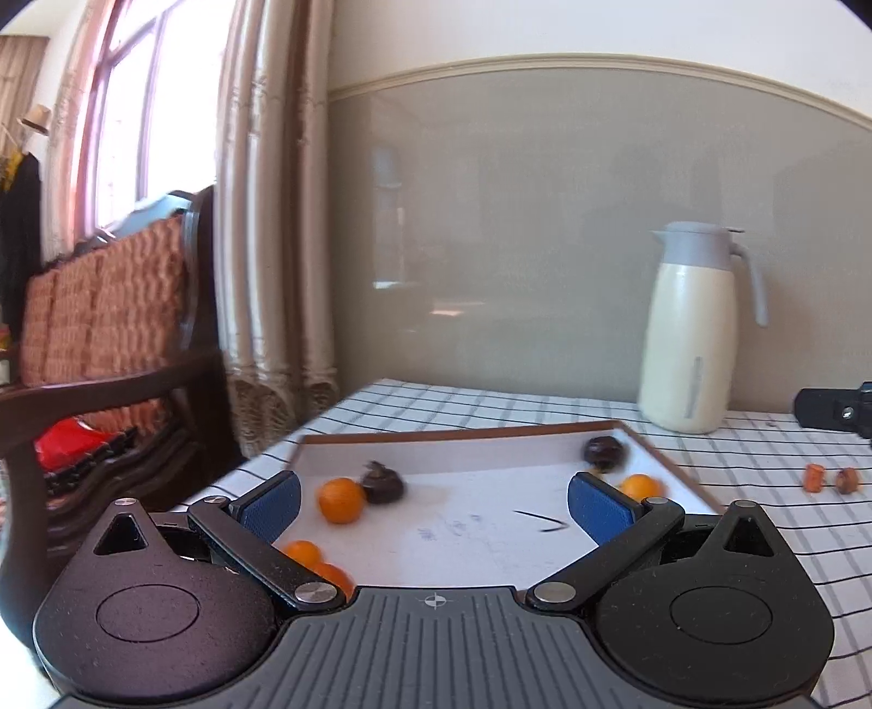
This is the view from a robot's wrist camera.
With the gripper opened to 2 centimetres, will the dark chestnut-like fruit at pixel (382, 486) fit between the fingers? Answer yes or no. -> No.
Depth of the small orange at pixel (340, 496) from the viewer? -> 31.1 centimetres.
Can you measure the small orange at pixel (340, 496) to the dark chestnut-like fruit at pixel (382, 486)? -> 4.4 centimetres.
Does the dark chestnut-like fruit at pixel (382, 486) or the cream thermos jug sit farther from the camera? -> The cream thermos jug.
